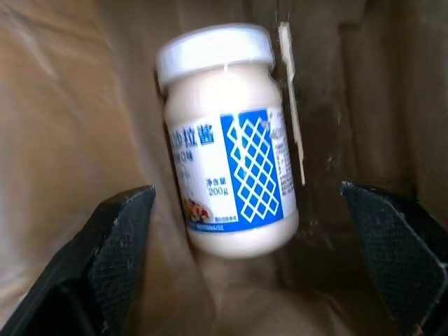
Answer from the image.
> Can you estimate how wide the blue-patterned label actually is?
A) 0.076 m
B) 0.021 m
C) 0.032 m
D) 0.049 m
D) 0.049 m
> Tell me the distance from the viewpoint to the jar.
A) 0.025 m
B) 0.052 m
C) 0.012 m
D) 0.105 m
D) 0.105 m
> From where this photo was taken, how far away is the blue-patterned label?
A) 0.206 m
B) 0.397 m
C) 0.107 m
C) 0.107 m
